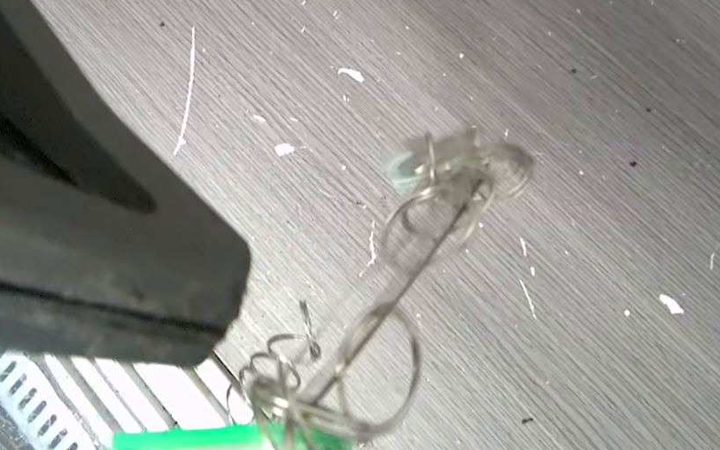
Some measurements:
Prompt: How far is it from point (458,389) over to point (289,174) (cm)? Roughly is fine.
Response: about 15 cm

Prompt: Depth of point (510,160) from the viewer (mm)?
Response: about 356 mm

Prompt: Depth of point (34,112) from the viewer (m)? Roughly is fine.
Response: about 0.09 m

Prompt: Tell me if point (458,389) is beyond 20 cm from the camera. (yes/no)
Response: yes

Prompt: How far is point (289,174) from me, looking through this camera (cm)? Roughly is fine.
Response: about 37 cm

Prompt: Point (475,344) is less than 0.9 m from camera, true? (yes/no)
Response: yes

